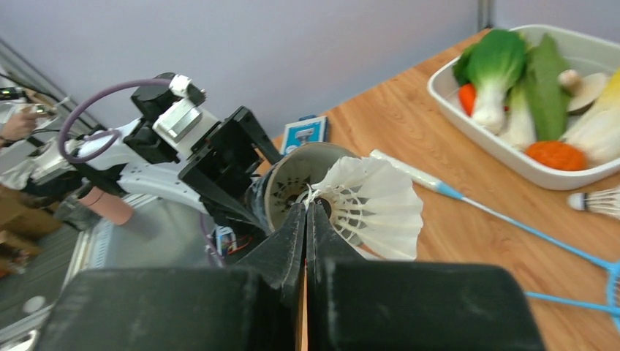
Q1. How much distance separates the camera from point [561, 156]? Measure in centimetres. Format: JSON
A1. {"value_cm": 45.8}

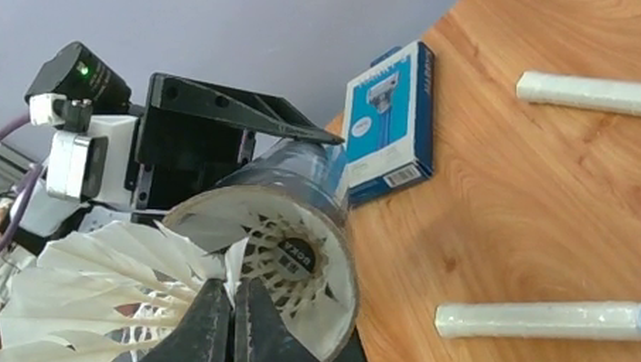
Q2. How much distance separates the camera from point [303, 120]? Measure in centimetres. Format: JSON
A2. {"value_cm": 41.7}

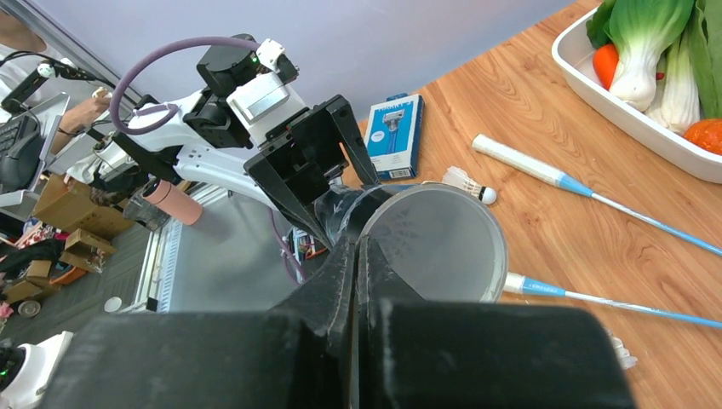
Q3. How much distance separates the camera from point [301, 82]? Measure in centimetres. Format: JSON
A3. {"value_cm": 81.3}

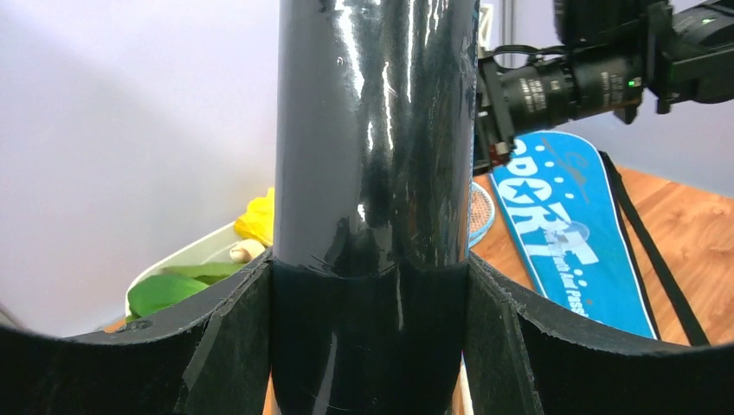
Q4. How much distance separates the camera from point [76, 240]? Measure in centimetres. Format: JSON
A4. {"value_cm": 63.3}

